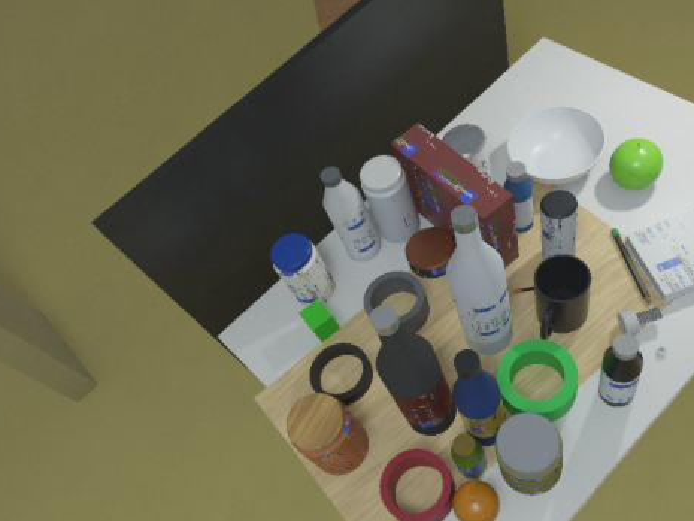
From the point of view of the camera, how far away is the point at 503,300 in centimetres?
83.3

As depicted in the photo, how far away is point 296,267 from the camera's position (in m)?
0.983

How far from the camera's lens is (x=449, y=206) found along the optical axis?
0.967 metres

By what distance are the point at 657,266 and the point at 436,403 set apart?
405 millimetres

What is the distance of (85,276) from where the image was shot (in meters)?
2.177

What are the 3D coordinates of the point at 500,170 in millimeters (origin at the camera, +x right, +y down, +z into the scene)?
(277, -159, 1126)

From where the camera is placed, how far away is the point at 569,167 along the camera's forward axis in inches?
42.51

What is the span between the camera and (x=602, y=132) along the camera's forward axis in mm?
1042

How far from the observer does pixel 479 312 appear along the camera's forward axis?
0.829m

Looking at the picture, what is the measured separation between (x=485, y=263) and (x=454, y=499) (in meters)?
0.313

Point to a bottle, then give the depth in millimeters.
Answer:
(521, 194), 963 millimeters

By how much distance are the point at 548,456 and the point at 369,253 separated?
0.484 metres

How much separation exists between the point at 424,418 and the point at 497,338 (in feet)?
0.545

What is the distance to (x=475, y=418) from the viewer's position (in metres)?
0.767

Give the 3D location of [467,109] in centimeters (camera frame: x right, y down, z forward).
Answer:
(23.6, -28.8, 123.0)

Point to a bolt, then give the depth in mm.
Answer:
[638, 320], 859 mm
